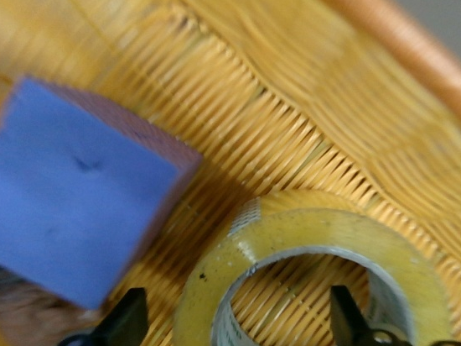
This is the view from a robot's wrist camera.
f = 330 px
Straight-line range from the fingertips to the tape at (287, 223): 6 cm.
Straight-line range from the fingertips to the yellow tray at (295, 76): 11 cm.
